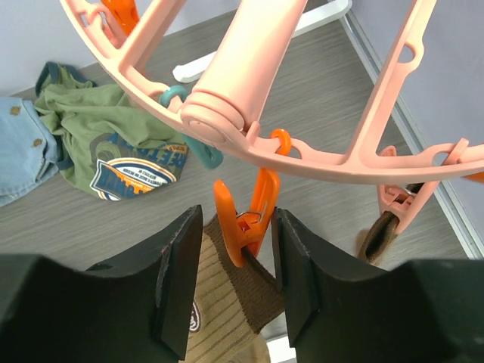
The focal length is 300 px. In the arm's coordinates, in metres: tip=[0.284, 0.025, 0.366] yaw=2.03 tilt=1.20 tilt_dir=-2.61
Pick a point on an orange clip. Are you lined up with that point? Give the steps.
Orange clip: at (247, 234)
Spot straight below the gripper: (237, 217)
Error right in the image ≈ 0.005 m
Error up in the image ≈ -0.009 m
Image right, in the arm's axes = (cos(yaw), sin(yaw)) = (cos(2.03), sin(2.03)) = (-0.443, 0.896)
Image up, in the arm's axes = (-sin(yaw), cos(yaw)) = (-0.896, -0.443)
Move = error right × image right + error up × image up = 0.005 × (-0.443, 0.896) + (-0.009) × (-0.896, -0.443) = (0.006, 0.008) m
Goal = tip + move = (0.284, 0.025) + (0.006, 0.008) = (0.290, 0.033) m
Distance to move = √(0.006² + 0.008²) = 0.010 m
Lined up (within 0.02 m)? 0.010 < 0.02, so yes
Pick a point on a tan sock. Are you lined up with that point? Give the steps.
Tan sock: at (237, 300)
Spot straight below the gripper: (237, 217)
Error right in the image ≈ -0.005 m
Error up in the image ≈ -0.041 m
Image right, in the arm's axes = (cos(yaw), sin(yaw)) = (cos(2.03), sin(2.03)) = (-0.443, 0.896)
Image up, in the arm's axes = (-sin(yaw), cos(yaw)) = (-0.896, -0.443)
Move = error right × image right + error up × image up = -0.005 × (-0.443, 0.896) + (-0.041) × (-0.896, -0.443) = (0.039, 0.014) m
Goal = tip + move = (0.284, 0.025) + (0.039, 0.014) = (0.323, 0.039) m
Distance to move = √(0.039² + 0.014²) = 0.041 m
Lined up (within 0.02 m)? 0.041 ≥ 0.02, so no
